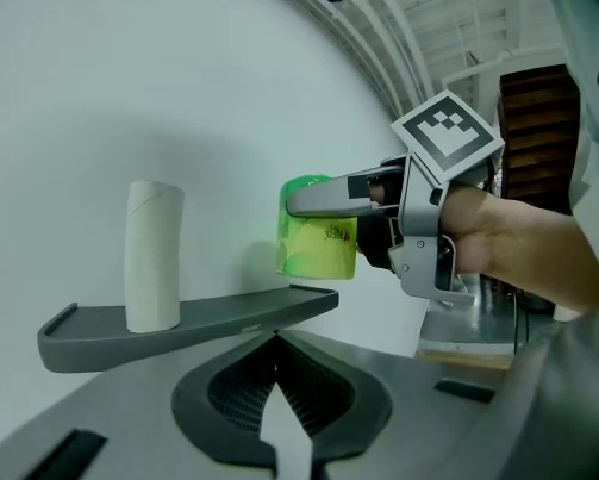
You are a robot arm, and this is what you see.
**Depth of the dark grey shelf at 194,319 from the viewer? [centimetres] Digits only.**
11.0

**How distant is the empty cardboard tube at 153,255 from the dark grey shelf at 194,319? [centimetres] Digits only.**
5.5

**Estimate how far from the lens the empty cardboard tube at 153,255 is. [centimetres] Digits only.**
9.1

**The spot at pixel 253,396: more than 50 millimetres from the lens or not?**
yes

